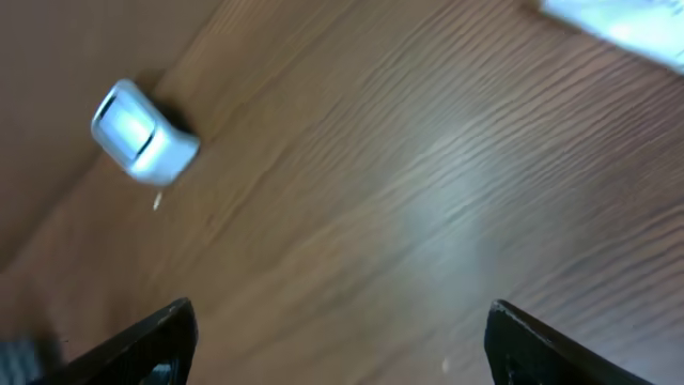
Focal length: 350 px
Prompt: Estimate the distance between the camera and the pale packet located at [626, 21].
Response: 0.300 meters

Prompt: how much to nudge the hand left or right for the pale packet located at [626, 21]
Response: 0.250 meters to the right

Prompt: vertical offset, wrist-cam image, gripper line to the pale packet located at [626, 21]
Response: 0.081 meters up

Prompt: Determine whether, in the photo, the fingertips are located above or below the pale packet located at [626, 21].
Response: below

